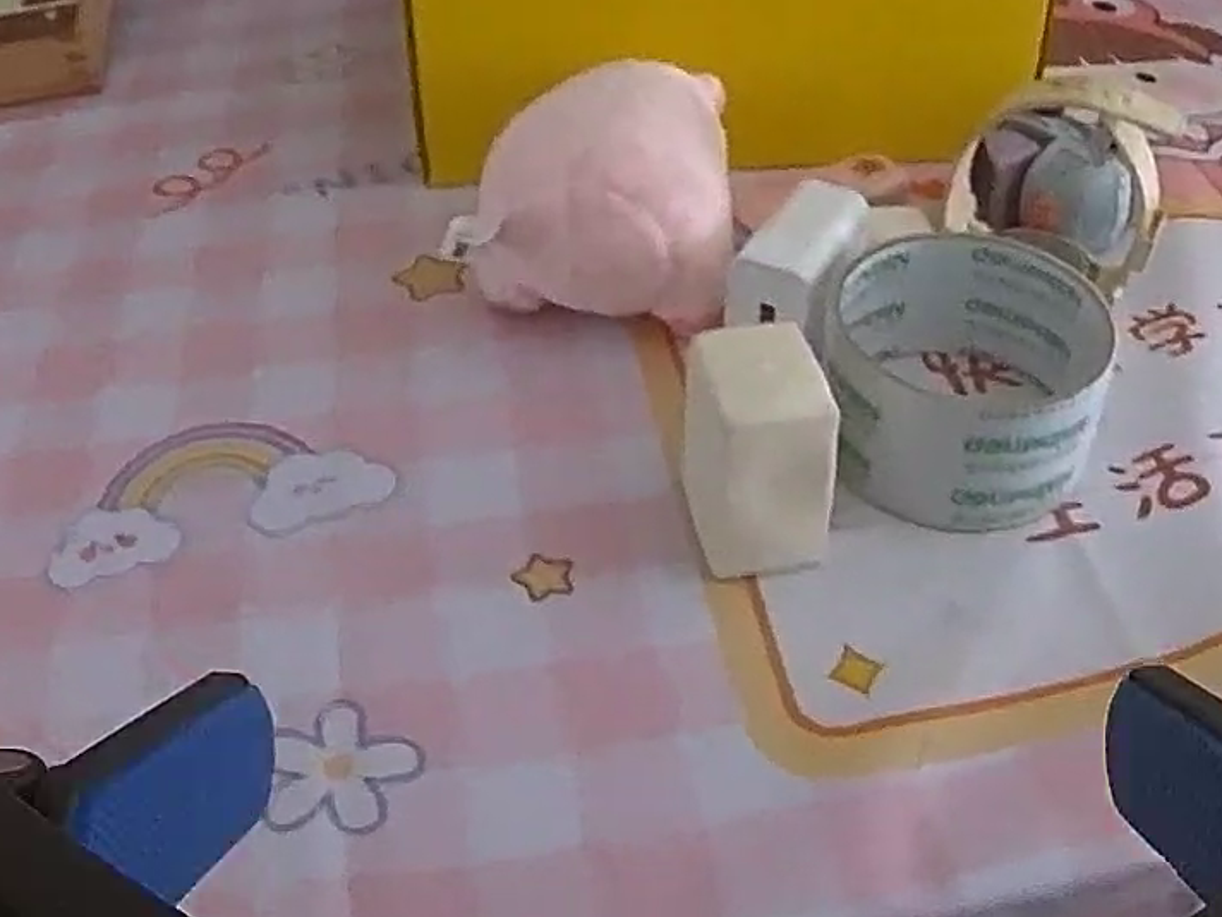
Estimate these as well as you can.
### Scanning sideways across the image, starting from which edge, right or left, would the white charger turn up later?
Left.

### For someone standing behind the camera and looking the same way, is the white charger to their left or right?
Right.

